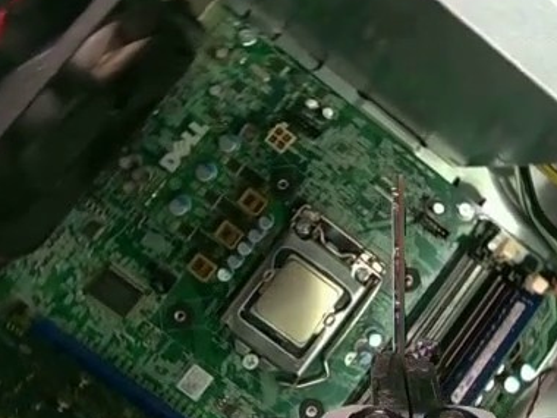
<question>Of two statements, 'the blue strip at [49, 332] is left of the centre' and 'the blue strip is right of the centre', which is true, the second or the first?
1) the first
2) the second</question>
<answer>1) the first</answer>
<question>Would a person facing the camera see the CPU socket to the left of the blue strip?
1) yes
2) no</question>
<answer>1) yes</answer>
